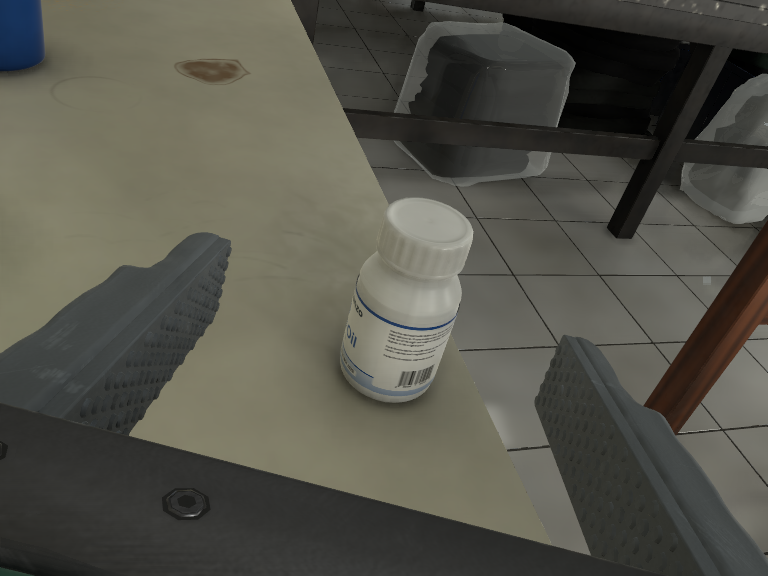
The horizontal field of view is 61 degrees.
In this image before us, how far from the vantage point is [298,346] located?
360 millimetres

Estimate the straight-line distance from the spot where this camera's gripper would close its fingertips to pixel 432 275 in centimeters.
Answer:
11.1

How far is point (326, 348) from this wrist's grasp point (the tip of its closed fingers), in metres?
0.183

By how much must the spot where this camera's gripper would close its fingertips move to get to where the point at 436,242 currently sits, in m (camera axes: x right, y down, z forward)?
(0.022, -0.031, 0.101)

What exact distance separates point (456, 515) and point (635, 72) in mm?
2835

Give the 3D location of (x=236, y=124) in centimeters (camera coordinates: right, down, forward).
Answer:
(-12.6, -13.9, 55.4)

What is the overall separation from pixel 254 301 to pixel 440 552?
324mm

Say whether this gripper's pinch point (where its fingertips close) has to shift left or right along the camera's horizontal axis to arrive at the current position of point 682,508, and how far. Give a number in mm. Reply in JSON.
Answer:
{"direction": "right", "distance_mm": 51}

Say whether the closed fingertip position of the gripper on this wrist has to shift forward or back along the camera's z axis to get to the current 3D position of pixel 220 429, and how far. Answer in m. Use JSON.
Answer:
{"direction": "forward", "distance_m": 0.121}

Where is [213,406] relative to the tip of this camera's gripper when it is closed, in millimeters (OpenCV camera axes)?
(-84, 47, 130)

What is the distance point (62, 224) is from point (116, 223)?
3.1 cm

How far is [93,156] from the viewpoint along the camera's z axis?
0.468m

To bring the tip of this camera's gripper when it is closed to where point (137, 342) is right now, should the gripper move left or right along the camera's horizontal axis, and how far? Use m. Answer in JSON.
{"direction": "left", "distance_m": 0.045}

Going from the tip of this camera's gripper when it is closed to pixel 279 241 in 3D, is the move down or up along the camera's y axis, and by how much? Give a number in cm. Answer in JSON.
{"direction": "up", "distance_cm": 4.2}

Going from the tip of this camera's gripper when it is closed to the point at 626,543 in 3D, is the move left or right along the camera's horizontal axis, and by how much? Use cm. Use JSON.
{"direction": "right", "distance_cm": 4.4}

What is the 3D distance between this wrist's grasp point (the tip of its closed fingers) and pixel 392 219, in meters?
0.116

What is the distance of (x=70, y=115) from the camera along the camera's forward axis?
1.665ft

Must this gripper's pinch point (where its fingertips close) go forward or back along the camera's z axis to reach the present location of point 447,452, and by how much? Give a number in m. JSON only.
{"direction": "forward", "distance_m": 0.138}

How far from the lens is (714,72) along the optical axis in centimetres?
193.3

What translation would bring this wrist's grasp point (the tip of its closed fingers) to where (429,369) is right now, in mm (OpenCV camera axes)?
(22, 31, 146)
